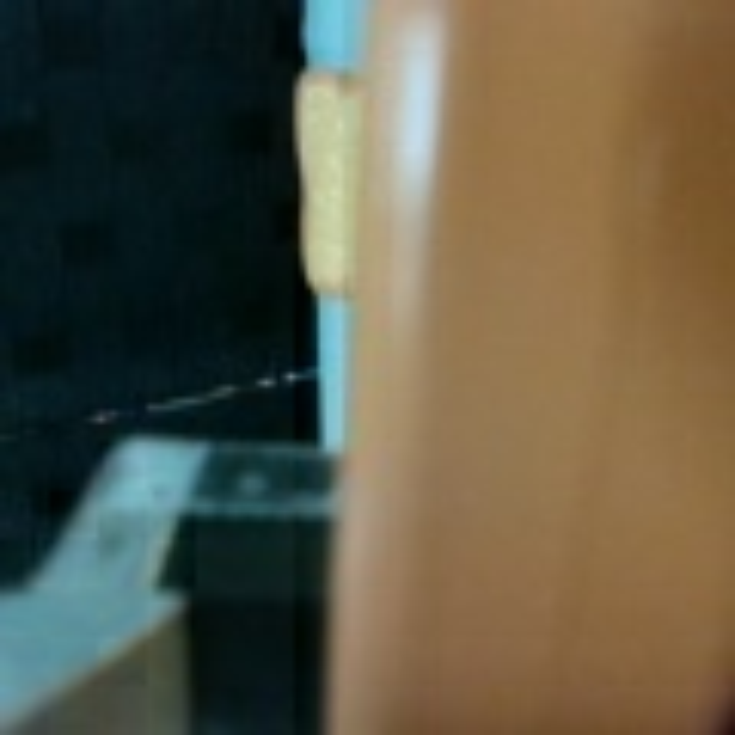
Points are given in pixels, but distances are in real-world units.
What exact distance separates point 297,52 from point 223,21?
0.05 meters

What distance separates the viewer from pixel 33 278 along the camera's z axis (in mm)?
608

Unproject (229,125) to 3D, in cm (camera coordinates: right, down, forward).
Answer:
(-11.3, -18.3, 62.9)

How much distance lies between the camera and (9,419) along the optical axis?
63.4cm

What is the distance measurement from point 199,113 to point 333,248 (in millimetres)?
319

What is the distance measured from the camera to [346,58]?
19.43 inches

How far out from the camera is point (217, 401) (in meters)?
0.71

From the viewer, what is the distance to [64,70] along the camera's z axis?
57.1cm

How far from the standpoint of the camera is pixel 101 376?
653 mm

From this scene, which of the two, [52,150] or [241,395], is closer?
[52,150]

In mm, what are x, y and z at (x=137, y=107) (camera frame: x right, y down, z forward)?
(-165, -185, 597)

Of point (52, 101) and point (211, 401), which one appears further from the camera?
point (211, 401)

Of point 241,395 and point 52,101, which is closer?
point 52,101

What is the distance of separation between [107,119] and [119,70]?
0.101 ft

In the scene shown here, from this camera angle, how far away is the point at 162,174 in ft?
2.03

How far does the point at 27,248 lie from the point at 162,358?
118mm

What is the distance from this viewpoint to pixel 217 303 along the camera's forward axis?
0.67 metres

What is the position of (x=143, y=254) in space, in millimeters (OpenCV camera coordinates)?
(-172, -97, 634)

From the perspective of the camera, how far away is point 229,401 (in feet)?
2.33

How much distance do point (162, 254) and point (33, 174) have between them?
0.310ft

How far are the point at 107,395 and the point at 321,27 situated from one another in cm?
29.3
